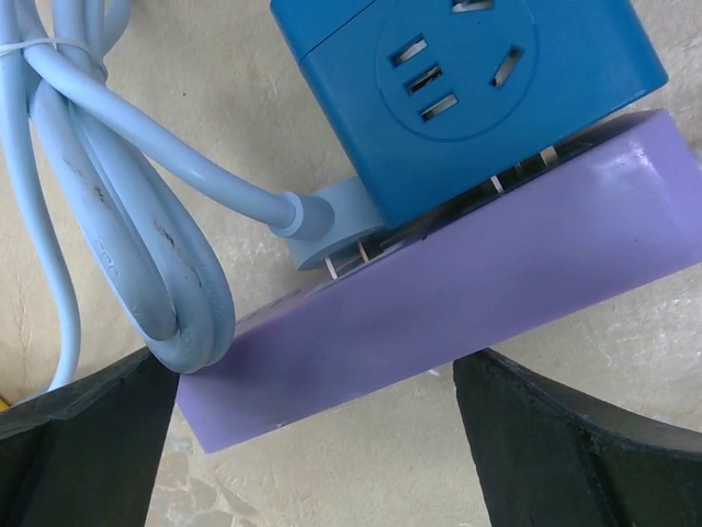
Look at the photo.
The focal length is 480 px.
Seen from the camera, which is farther off, the spot at pixel (211, 459) or the spot at pixel (121, 81)? Answer in JSON.
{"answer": "spot at pixel (211, 459)"}
Is the spot at pixel (454, 479) less than 10 inches away from where the picture was taken? Answer in JSON.
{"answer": true}
Is the spot at pixel (258, 474) farther from the camera than the spot at pixel (242, 71), or is it the other way around? Answer in JSON.
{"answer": "spot at pixel (258, 474)"}
i need the depth for the spot at pixel (318, 165)
(in inches) Answer in JSON.
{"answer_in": 6.7}
Estimate how far the spot at pixel (318, 165) lies from the spot at pixel (136, 435) in the physical scene. (in inches) Answer in JSON.
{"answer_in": 4.1}
For this image, determine the depth of the spot at pixel (136, 435). (in inches) Answer in JSON.
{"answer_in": 4.3}
